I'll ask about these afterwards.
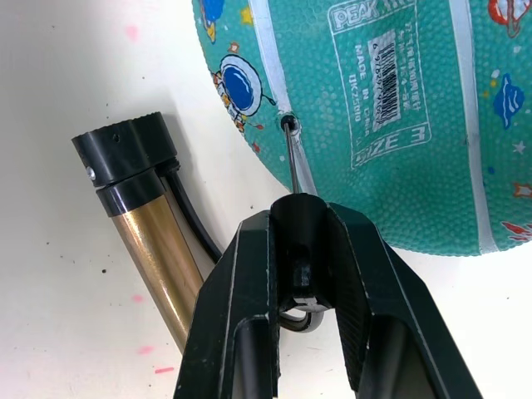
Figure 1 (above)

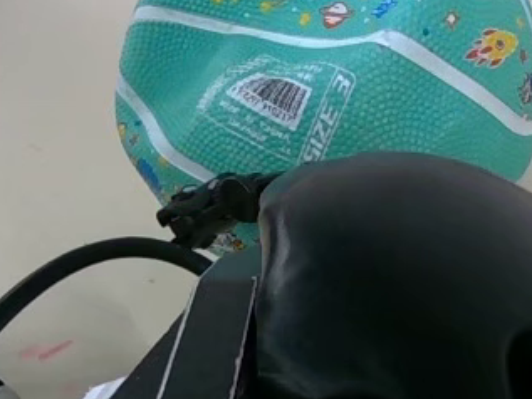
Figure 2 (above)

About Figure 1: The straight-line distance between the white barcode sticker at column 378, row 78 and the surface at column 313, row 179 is 4.2 cm.
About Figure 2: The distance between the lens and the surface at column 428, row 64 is 20.9 cm.
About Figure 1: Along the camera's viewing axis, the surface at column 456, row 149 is 11.5 cm out.
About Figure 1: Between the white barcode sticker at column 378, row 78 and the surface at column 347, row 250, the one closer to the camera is the surface at column 347, row 250.
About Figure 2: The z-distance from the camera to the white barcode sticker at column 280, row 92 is 21.8 cm.
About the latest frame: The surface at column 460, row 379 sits 5.8 cm from the camera.
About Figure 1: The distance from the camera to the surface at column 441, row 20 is 10.6 cm.
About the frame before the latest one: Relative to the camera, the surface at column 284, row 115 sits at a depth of 11.5 cm.
